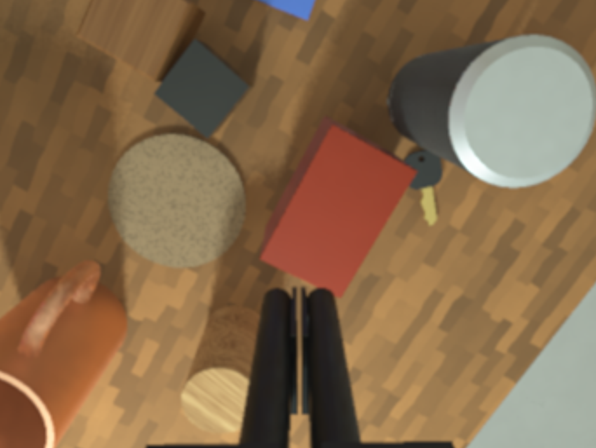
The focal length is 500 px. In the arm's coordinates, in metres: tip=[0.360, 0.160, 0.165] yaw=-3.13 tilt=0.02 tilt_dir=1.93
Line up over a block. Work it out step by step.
Block: at (335, 208)
Going straight down, the gripper lands at: (296, 209)
Offset right in the picture ~ 0.020 m
Offset up in the picture ~ 0.001 m
Picture right, in the arm's axes = (cos(yaw), sin(yaw)) = (cos(-3.13), sin(-3.13)) = (-1.000, -0.012)
Picture up, in the arm's axes = (-sin(yaw), cos(yaw)) = (0.012, -1.000)
Move = offset right * picture right + offset up * picture up = 0.020 * (-1.000, -0.012) + 0.001 * (0.012, -1.000) = (-0.020, -0.001) m
Goal = tip + move = (0.360, 0.160) + (-0.020, -0.001) = (0.340, 0.159) m
Length of the move = sqrt((-0.020)**2 + (-0.001)**2) = 0.02002 m
Lined up before moving (within 0.02 m)? 0.02002 >= 0.02, so no
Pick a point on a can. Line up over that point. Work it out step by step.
Can: at (499, 107)
Going straight down, the gripper lands at: (296, 209)
Offset right in the picture ~ 0.071 m
Offset up in the picture ~ 0.054 m
Picture right, in the arm's axes = (cos(yaw), sin(yaw)) = (cos(-3.13), sin(-3.13)) = (-1.000, -0.012)
Picture up, in the arm's axes = (-sin(yaw), cos(yaw)) = (0.012, -1.000)
Move = offset right * picture right + offset up * picture up = 0.071 * (-1.000, -0.012) + 0.054 * (0.012, -1.000) = (-0.070, -0.055) m
Goal = tip + move = (0.360, 0.160) + (-0.070, -0.055) = (0.290, 0.105) m
Length of the move = sqrt((-0.070)**2 + (-0.055)**2) = 0.089 m
Lined up before moving (within 0.02 m)? 0.089 >= 0.02, so no
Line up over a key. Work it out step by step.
Key: at (426, 180)
Going straight down, the gripper lands at: (296, 209)
Offset right in the picture ~ 0.081 m
Offset up in the picture ~ 0.003 m
Picture right, in the arm's axes = (cos(yaw), sin(yaw)) = (cos(-3.13), sin(-3.13)) = (-1.000, -0.012)
Picture up, in the arm's axes = (-sin(yaw), cos(yaw)) = (0.012, -1.000)
Move = offset right * picture right + offset up * picture up = 0.081 * (-1.000, -0.012) + 0.003 * (0.012, -1.000) = (-0.081, -0.004) m
Goal = tip + move = (0.360, 0.160) + (-0.081, -0.004) = (0.279, 0.156) m
Length of the move = sqrt((-0.081)**2 + (-0.004)**2) = 0.081 m
Lined up before moving (within 0.02 m)? 0.081 >= 0.02, so no
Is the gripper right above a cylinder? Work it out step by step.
Cylinder: at (222, 370)
Going straight down, the gripper lands at: (296, 209)
Offset right in the picture ~ -0.040 m
Offset up in the picture ~ -0.084 m
Picture right, in the arm's axes = (cos(yaw), sin(yaw)) = (cos(-3.13), sin(-3.13)) = (-1.000, -0.012)
Picture up, in the arm's axes = (-sin(yaw), cos(yaw)) = (0.012, -1.000)
Move = offset right * picture right + offset up * picture up = -0.040 * (-1.000, -0.012) + (-0.084) * (0.012, -1.000) = (0.039, 0.084) m
Goal = tip + move = (0.360, 0.160) + (0.039, 0.084) = (0.399, 0.244) m
Length of the move = sqrt(0.039**2 + 0.084**2) = 0.093 m
Lined up (within 0.02 m)? 0.093 >= 0.02, so no
